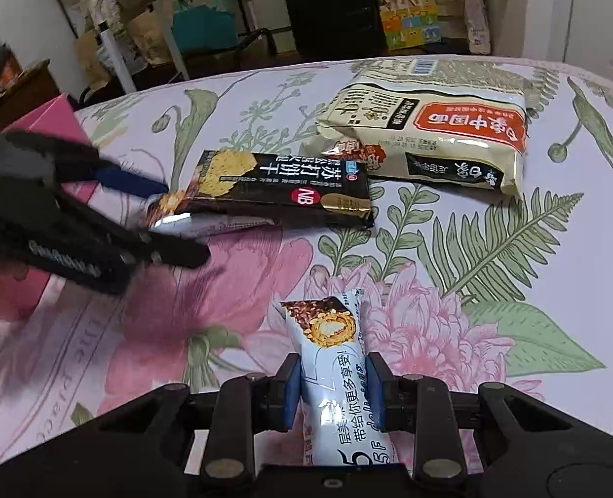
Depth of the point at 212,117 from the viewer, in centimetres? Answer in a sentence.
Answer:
Relative to the camera, the point at 212,117 sits at a depth of 37.7 centimetres.
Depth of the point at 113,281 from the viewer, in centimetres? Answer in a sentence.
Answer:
Relative to the camera, the point at 113,281 sits at a depth of 14.6 centimetres.
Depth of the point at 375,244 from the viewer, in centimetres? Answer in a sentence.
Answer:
Relative to the camera, the point at 375,244 sits at a depth of 22.0 centimetres.
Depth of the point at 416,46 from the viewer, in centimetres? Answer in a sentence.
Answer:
Relative to the camera, the point at 416,46 sits at a depth of 143.9 centimetres.
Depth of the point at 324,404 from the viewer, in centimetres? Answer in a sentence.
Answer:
Relative to the camera, the point at 324,404 sits at a depth of 12.0 centimetres.
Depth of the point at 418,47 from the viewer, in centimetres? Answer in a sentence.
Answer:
Relative to the camera, the point at 418,47 sits at a depth of 143.4 centimetres.
